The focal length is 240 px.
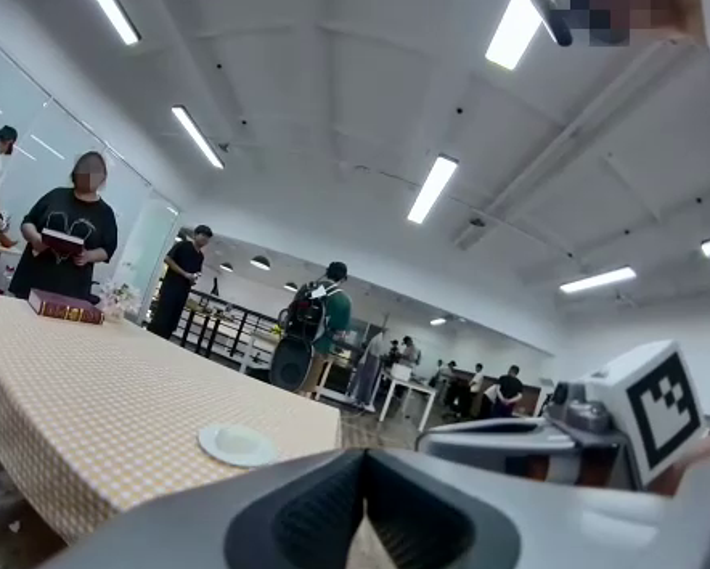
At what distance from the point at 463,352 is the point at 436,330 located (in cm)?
83.3

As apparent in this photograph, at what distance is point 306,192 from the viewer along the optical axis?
4.460m

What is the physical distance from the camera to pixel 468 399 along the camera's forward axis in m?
4.667

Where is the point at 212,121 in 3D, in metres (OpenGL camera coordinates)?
(-2.190, 2.647, -3.257)

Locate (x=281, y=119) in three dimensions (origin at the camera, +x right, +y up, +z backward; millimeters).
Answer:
(-1060, 2472, -3283)

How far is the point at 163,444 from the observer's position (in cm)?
28.1

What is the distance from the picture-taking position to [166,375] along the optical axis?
56.7 centimetres

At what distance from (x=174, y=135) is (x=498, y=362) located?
7.821 meters

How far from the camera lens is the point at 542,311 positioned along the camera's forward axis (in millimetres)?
4213

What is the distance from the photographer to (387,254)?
4.252m

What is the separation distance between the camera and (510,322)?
410.1 cm

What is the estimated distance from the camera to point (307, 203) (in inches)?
173.62

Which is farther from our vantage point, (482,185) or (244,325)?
(244,325)

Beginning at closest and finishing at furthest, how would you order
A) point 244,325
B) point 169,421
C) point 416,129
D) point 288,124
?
point 169,421, point 416,129, point 288,124, point 244,325

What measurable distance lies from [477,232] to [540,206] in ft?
3.678

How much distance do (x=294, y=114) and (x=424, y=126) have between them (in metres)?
1.798

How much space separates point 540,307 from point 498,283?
1.123m

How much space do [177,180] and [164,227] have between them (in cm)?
87.2

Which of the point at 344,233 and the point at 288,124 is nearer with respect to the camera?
the point at 288,124

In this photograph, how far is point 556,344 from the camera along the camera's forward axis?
13.297 ft

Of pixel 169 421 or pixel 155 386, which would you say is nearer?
pixel 169 421

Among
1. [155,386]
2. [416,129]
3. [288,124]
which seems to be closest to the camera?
[155,386]

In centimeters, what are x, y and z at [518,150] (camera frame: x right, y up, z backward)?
(185.1, 162.3, -239.8)
